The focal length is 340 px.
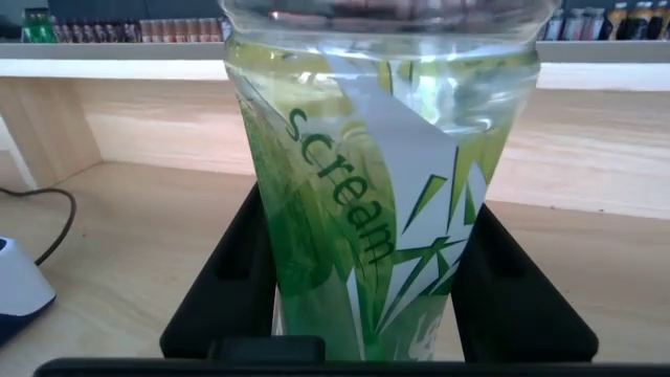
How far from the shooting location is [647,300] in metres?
0.29

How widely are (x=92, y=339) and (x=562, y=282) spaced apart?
39.5 centimetres

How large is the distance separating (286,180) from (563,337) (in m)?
0.06

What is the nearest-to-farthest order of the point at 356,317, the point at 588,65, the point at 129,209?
the point at 356,317 → the point at 588,65 → the point at 129,209

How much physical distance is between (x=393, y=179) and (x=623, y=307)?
0.33 meters

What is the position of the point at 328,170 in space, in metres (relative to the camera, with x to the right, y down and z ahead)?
(-0.001, -0.004, 0.070)

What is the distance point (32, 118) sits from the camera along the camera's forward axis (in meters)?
0.46

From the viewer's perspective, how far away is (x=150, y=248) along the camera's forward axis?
14.07 inches

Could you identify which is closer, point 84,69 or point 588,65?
point 588,65

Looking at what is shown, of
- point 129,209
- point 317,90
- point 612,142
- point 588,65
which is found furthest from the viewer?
point 129,209

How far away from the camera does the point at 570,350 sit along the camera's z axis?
6.4 centimetres

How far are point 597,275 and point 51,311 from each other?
1.578 feet

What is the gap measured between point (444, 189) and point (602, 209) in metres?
0.42

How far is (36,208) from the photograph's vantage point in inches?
16.90

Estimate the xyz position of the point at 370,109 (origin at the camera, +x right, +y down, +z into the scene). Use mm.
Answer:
(6, -15, 64)

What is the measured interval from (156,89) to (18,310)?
1.004ft

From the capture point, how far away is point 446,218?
0.250ft

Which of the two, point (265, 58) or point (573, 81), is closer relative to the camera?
point (265, 58)

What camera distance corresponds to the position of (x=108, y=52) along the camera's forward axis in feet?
1.26

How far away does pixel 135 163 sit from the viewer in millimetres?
542

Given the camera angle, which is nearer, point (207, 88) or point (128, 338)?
point (128, 338)

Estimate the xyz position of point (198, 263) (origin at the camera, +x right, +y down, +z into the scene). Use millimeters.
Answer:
(-134, 72, 337)

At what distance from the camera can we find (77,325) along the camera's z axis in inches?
10.88
